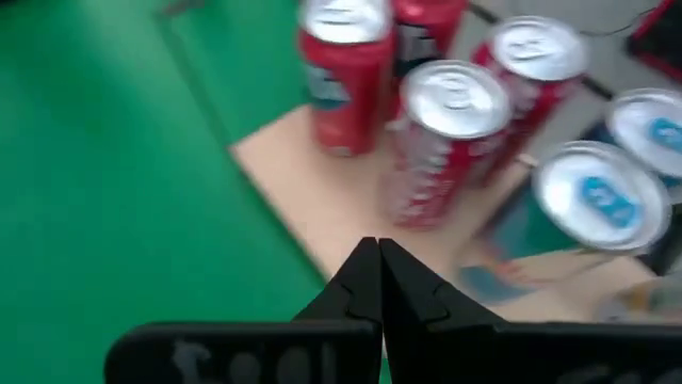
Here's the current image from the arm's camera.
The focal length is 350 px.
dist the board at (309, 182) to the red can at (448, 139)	147mm
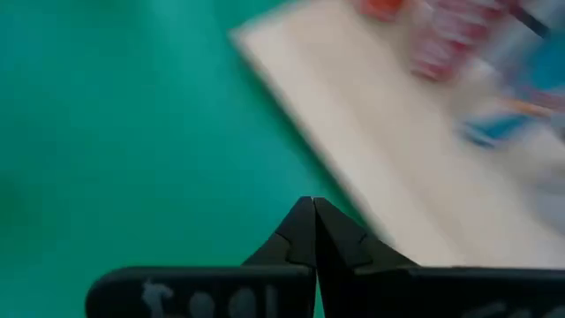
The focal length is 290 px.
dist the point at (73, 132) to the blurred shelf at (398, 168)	355mm
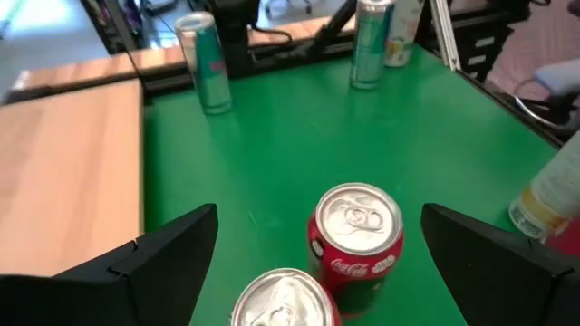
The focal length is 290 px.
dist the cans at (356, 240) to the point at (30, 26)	3289mm
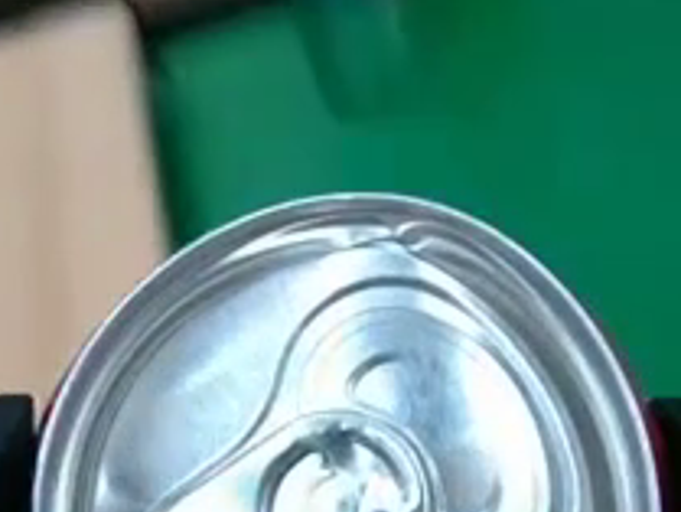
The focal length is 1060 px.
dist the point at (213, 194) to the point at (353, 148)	71mm
